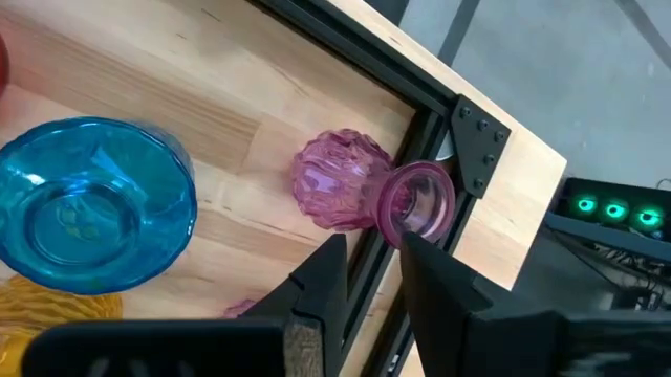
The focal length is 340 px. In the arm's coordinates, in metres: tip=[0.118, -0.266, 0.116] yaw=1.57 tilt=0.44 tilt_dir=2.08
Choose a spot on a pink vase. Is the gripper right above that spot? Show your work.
Pink vase: at (358, 194)
Going straight down, the gripper lands at: (310, 205)
Offset right in the image ≈ 0.020 m
Offset up in the image ≈ 0.007 m
Image right, in the arm's axes = (cos(yaw), sin(yaw)) = (cos(1.57), sin(1.57)) = (0.001, 1.000)
Image up, in the arm's axes = (-sin(yaw), cos(yaw)) = (-1.000, 0.001)
Move = offset right · image right + offset up · image up = 0.020 · (0.001, 1.000) + 0.007 · (-1.000, 0.001) = (-0.007, 0.020) m
New position = tip + move = (0.118, -0.266) + (-0.007, 0.020) = (0.111, -0.246) m
Distance to move = √((-0.007)² + 0.020²) = 0.021 m
Lined up (within 0.02 m)? 0.021 ≥ 0.02, so no
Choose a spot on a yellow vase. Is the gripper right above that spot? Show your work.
Yellow vase: at (38, 308)
Going straight down, the gripper lands at: (310, 205)
Offset right in the image ≈ -0.117 m
Offset up in the image ≈ -0.035 m
Image right, in the arm's axes = (cos(yaw), sin(yaw)) = (cos(1.57), sin(1.57)) = (0.001, 1.000)
Image up, in the arm's axes = (-sin(yaw), cos(yaw)) = (-1.000, 0.001)
Move = offset right · image right + offset up · image up = -0.117 · (0.001, 1.000) + (-0.035) · (-1.000, 0.001) = (0.035, -0.117) m
New position = tip + move = (0.118, -0.266) + (0.035, -0.117) = (0.153, -0.383) m
Distance to move = √(0.035² + (-0.117)²) = 0.122 m
Lined up (within 0.02 m)? 0.122 ≥ 0.02, so no
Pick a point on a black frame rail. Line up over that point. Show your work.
Black frame rail: at (448, 113)
Going straight down, the gripper lands at: (310, 205)
Offset right in the image ≈ 0.116 m
Offset up in the image ≈ 0.052 m
Image right, in the arm's axes = (cos(yaw), sin(yaw)) = (cos(1.57), sin(1.57)) = (0.001, 1.000)
Image up, in the arm's axes = (-sin(yaw), cos(yaw)) = (-1.000, 0.001)
Move = offset right · image right + offset up · image up = 0.116 · (0.001, 1.000) + 0.052 · (-1.000, 0.001) = (-0.052, 0.116) m
New position = tip + move = (0.118, -0.266) + (-0.052, 0.116) = (0.066, -0.150) m
Distance to move = √((-0.052)² + 0.116²) = 0.127 m
Lined up before the move (within 0.02 m)? 0.127 ≥ 0.02, so no
